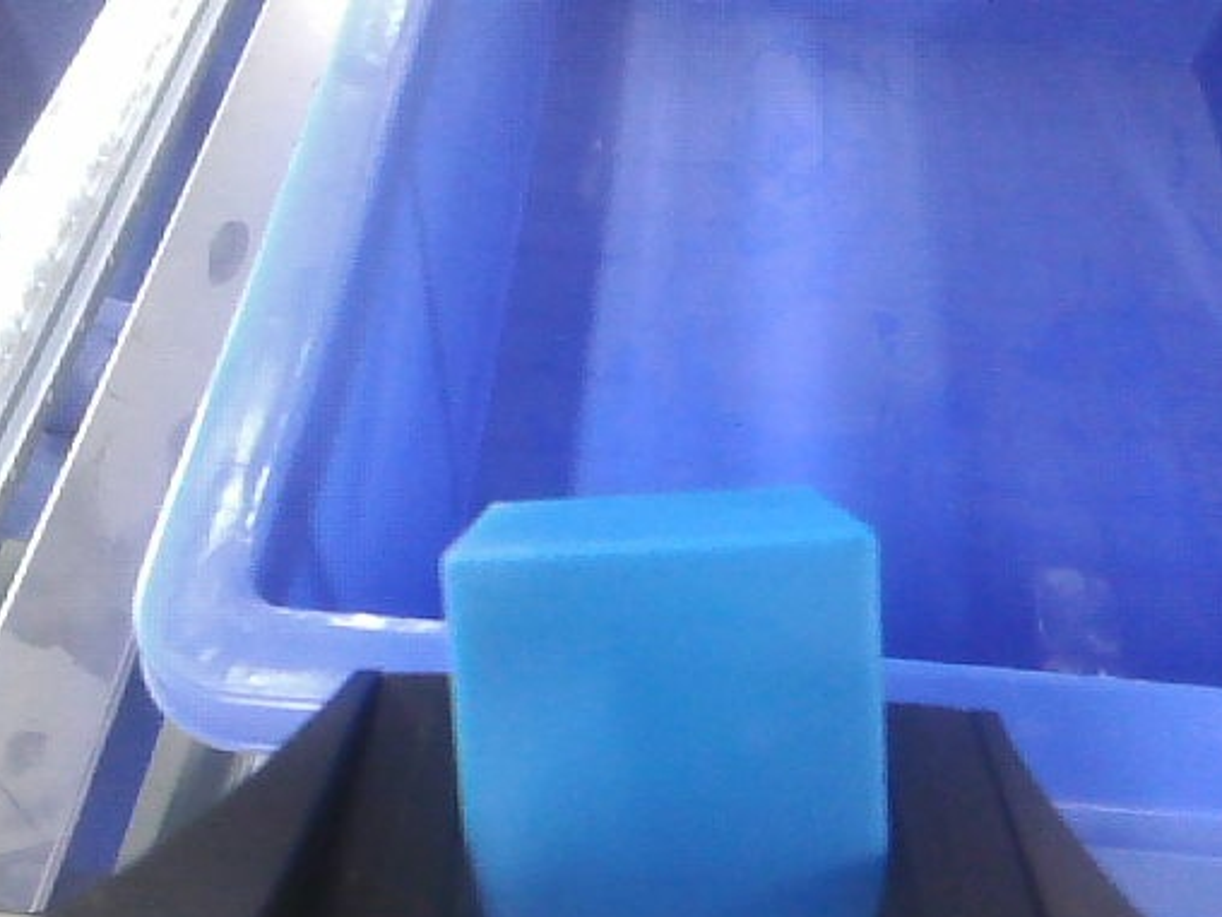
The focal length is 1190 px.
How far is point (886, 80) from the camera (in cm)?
54.4
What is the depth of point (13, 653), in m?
0.333
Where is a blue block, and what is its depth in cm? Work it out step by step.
Position in the image: (669, 708)
Edge pixels: (456, 735), (884, 712)
Apparent size = √((884 - 456)² + (735 - 712)²) = 429 px
True size ≈ 3.4 cm
Depth = focal length · true size / apparent size = 1190 · 3.4 / 429 = 9.4 cm
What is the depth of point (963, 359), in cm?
44.7
